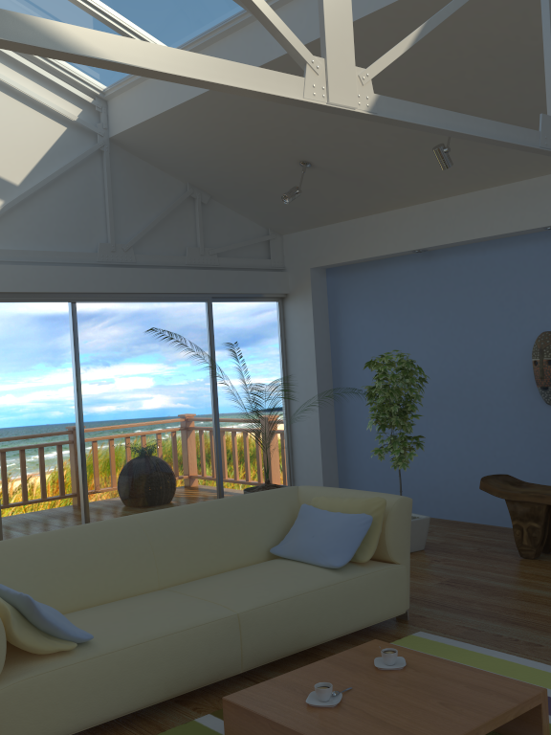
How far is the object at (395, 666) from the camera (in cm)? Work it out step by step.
Endpoints: (373, 663), (406, 663)
Actual size ~ 12.3 cm
Size in the image = 406 - 373 = 33 px
Focal length ~ 850 px
Depth = focal length * actual size / size in the image = 850 * 12.3 / 33 = 316.8 cm
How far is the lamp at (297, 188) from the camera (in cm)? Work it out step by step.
Endpoints: (308, 162), (286, 204)
Actual size ~ 36.5 cm
Size in the image = sqrt((308 - 286)**2 + (204 - 162)**2) = 47 px
Depth = focal length * actual size / size in the image = 850 * 36.5 / 47 = 660.1 cm
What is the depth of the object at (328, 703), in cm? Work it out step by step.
Endpoints: (305, 699), (341, 699)
Actual size ~ 12.5 cm
Size in the image = 341 - 305 = 36 px
Depth = focal length * actual size / size in the image = 850 * 12.5 / 36 = 295.1 cm
